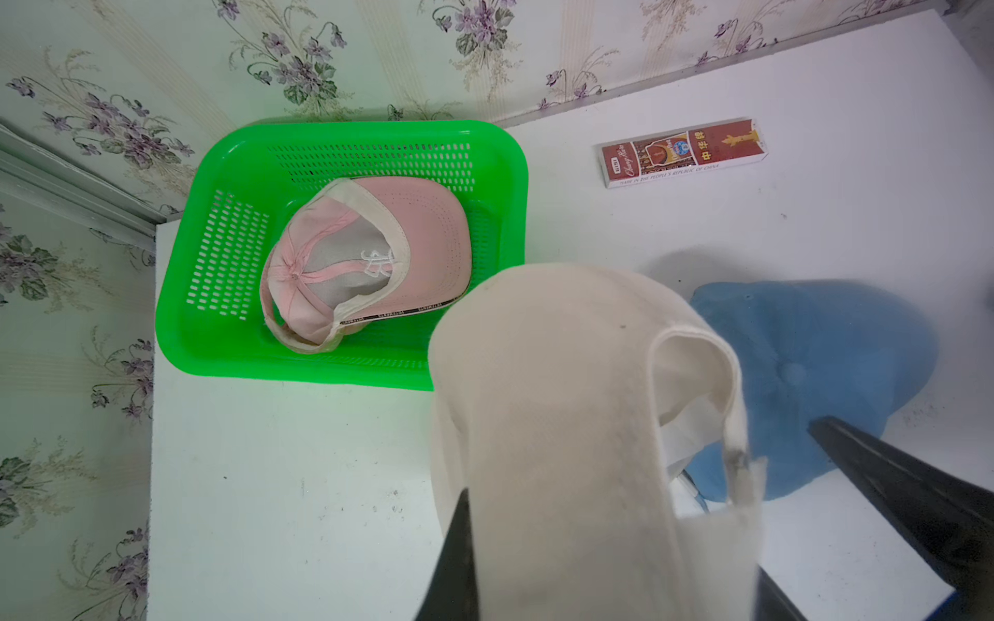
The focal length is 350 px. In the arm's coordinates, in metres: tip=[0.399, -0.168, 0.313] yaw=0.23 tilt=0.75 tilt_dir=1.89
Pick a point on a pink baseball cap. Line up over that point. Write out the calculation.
Pink baseball cap: pixel (370, 255)
Going straight down, the gripper lands at: (515, 435)
Offset right in the picture ≈ -0.172 m
Offset up in the picture ≈ 0.199 m
Picture right, in the arm's axes = (cos(yaw), sin(yaw)) = (cos(0.23), sin(0.23)) = (0.974, 0.228)
Picture up, in the arm's axes = (-sin(yaw), cos(yaw)) = (-0.228, 0.974)
Move = offset right × picture right + offset up × picture up = -0.172 × (0.974, 0.228) + 0.199 × (-0.228, 0.974) = (-0.213, 0.155) m
New position = tip + move = (0.399, -0.168) + (-0.213, 0.155) = (0.186, -0.013) m
Distance to move = √((-0.213)² + 0.155²) = 0.263 m
Already lined up (within 0.02 m)? 0.263 ≥ 0.02, so no
